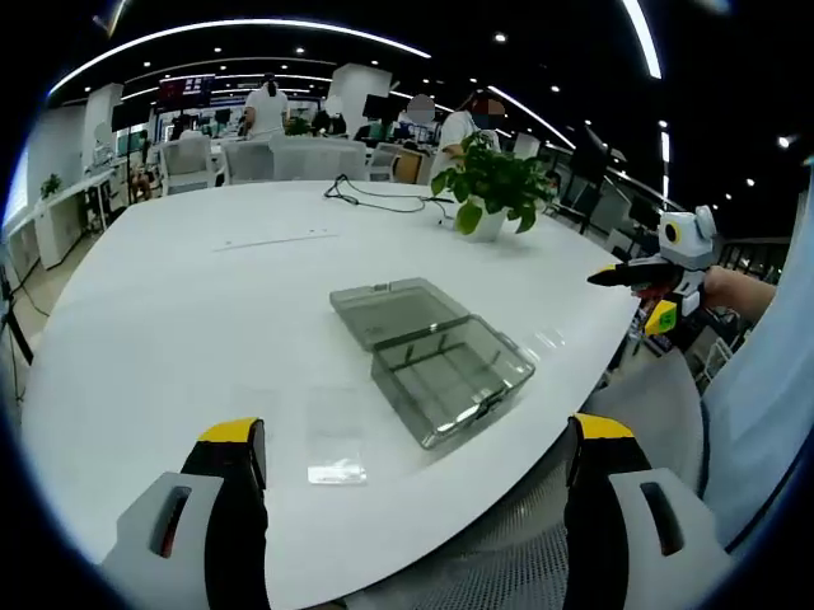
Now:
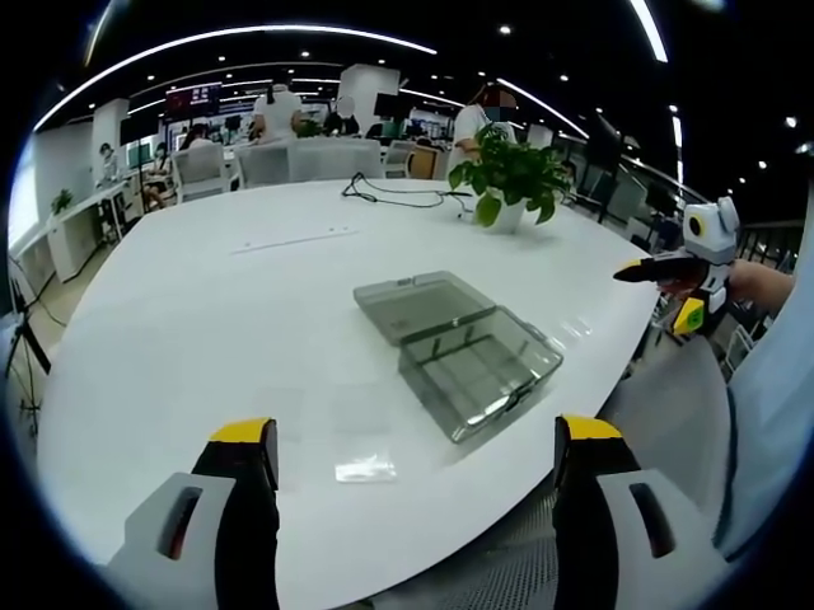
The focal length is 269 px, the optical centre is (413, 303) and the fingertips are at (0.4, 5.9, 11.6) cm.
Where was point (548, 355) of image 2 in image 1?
[521, 364]
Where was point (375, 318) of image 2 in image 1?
[351, 323]
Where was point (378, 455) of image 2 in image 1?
[349, 458]
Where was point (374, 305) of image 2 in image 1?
[350, 310]
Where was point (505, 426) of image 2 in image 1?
[475, 434]
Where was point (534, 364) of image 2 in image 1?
[507, 373]
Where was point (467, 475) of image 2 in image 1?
[437, 481]
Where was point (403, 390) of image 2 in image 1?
[376, 395]
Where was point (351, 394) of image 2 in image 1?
[325, 397]
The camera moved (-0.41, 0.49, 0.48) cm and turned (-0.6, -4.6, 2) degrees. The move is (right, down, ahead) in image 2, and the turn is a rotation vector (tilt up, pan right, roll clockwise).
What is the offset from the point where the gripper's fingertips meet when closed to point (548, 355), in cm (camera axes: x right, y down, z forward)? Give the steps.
Same point in image 1: (521, 364)
Lens distortion: small
Corrected for the turn = (521, 364) rotated by (0.6, 4.6, -2) degrees = (549, 359)
Disparity in y = 359 - 355 = 4 px, too small to triangulate
Depth ≈ 28.8 cm
Right of the camera ≈ 16.1 cm
Down from the camera ≈ 6.2 cm
From the fingertips = (right, down, depth) - fingertips = (16.1, 6.2, 28.8) - (0.4, 5.9, 11.6) = (15.7, 0.3, 17.2) cm
Between the fingers? no
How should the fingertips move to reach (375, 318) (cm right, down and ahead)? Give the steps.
Same point in image 1: (351, 323)
Lens distortion: small
Corrected for the turn = (351, 323) rotated by (0.6, 4.6, -2) degrees = (374, 322)
Disparity in y = 322 - 318 = 4 px, too small to triangulate
Depth ≈ 31.0 cm
Right of the camera = (x - centre x) × depth / focal length = (375 - 413) × 31.0 / 269 = -4.4 cm
Down from the camera = (y - centre y) × depth / focal length = (318 - 303) × 31.0 / 269 = 1.7 cm
From the fingertips = (right, down, depth) - fingertips = (-4.4, 1.7, 31.0) - (0.4, 5.9, 11.6) = (-4.8, -4.2, 19.4) cm
Between the fingers? no
